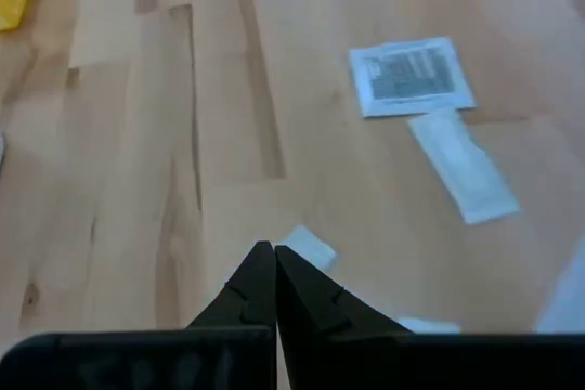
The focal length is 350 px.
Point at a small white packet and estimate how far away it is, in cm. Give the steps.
Location: (410, 80)
Opposite edges: (355, 83), (463, 71)
Apparent span = √((463 - 355)² + (83 - 71)²) = 109 px
Real span ≈ 5.7 cm
Distance from the camera = focal length × real span / apparent span = 350 × 5.7 / 109 = 18.3 cm
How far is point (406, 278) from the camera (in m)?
0.143
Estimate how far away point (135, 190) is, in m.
0.182
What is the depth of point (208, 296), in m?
0.152
